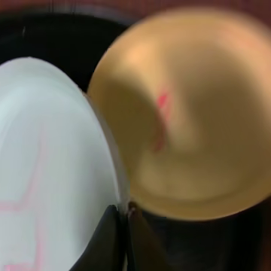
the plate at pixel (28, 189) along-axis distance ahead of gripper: 27 millimeters
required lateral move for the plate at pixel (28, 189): Left
